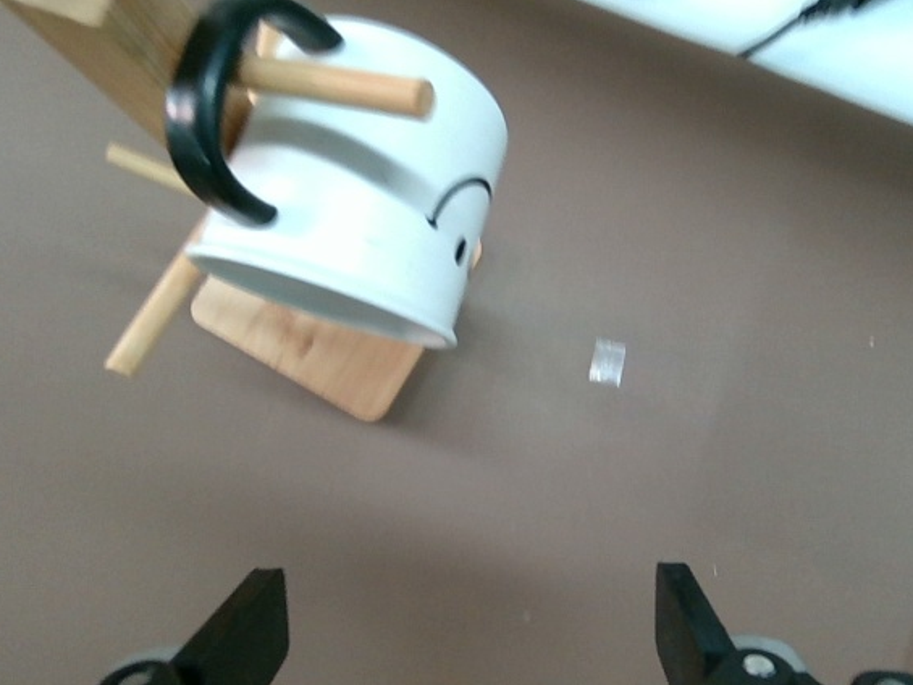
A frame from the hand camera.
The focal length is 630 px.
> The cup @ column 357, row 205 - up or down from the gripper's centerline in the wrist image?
Up.
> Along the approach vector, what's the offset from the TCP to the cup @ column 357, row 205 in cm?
Around 3 centimetres.
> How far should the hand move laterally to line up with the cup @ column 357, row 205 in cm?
Left by 4 centimetres.
